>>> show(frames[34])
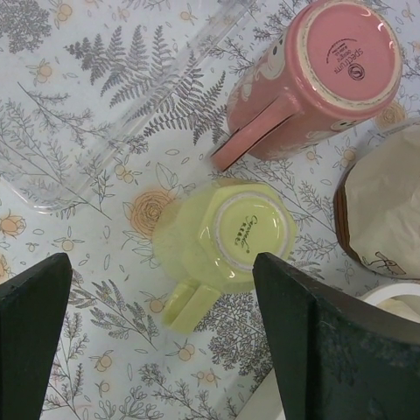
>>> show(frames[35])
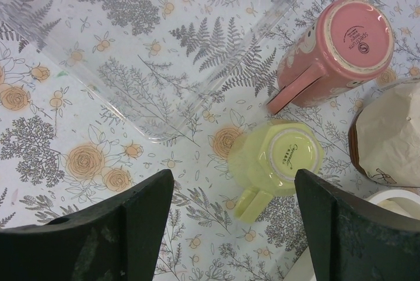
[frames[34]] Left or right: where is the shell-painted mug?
Right
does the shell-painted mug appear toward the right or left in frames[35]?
Right
